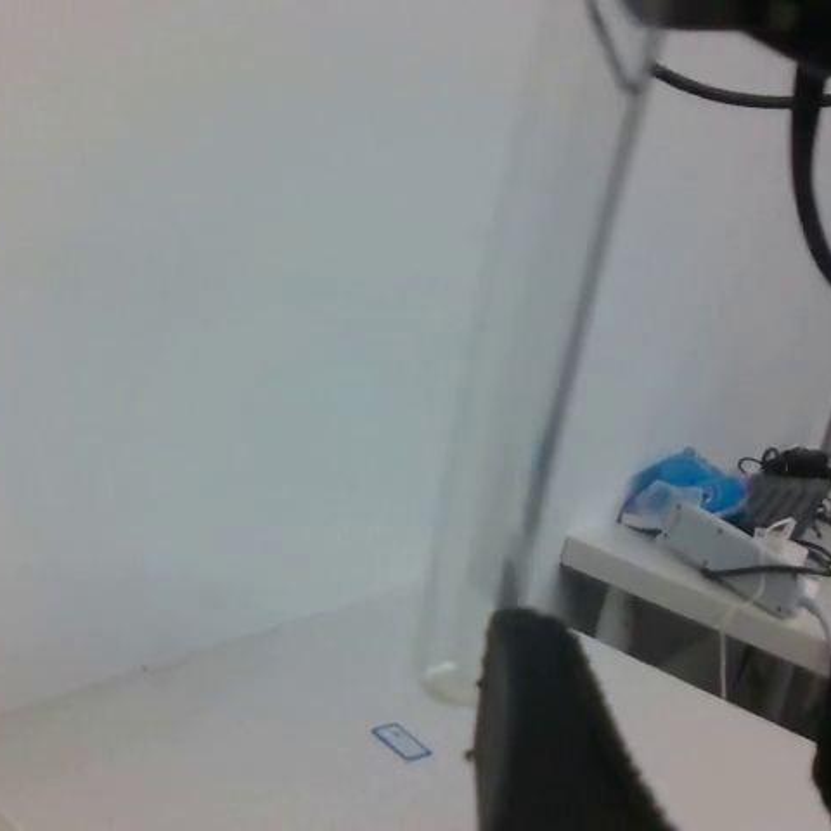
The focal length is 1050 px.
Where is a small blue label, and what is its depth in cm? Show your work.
Pixel: (392, 734)
Edge pixels: (380, 725), (421, 757)
Size in pixels = √((421 - 380)² + (757 - 725)²) = 52 px
Actual size ≈ 3.1 cm
Distance from the camera = focal length × actual size / size in pixels = 1050 × 3.1 / 52 = 62.6 cm
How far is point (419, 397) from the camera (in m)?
0.744
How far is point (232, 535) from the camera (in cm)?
63.3
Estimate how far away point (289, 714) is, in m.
0.597
